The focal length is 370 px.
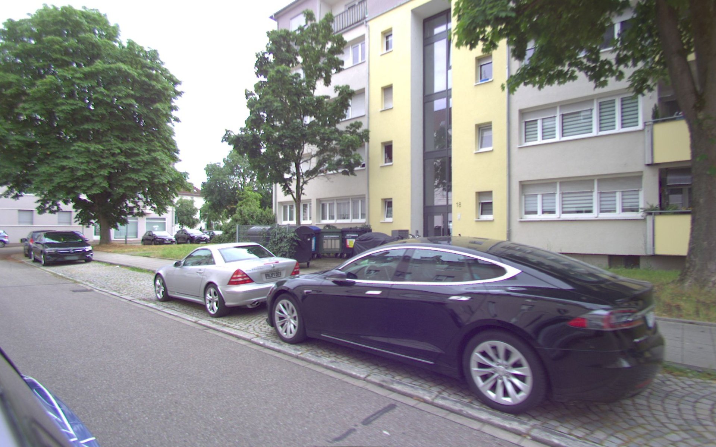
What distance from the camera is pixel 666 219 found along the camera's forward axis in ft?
35.9

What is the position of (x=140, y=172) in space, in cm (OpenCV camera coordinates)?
(-1449, -330, 2537)

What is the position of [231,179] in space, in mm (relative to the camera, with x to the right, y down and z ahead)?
(-19882, -6798, 61174)

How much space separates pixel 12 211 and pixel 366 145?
38.0 metres

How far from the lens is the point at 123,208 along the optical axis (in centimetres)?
2858

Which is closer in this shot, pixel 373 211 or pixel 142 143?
pixel 373 211

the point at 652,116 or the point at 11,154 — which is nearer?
the point at 652,116

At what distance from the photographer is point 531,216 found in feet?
46.7

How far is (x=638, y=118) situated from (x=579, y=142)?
1.73 meters

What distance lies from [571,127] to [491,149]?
284 cm

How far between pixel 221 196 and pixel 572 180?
48796 millimetres

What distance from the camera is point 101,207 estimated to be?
27.9m

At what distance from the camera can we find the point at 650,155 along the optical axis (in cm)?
1122

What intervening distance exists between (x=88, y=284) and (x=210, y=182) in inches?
1810

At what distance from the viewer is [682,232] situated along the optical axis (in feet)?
35.0

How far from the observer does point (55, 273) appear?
1431 centimetres

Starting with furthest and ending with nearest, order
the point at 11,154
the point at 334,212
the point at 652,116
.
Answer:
the point at 11,154
the point at 334,212
the point at 652,116

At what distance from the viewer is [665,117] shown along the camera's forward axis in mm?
11569

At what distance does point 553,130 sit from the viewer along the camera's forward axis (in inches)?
545

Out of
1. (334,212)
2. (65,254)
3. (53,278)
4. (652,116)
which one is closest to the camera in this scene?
(652,116)

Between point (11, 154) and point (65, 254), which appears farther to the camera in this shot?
point (11, 154)

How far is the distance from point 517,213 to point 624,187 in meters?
3.42

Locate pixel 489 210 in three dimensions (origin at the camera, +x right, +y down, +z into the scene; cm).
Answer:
(567, -47, 1540)
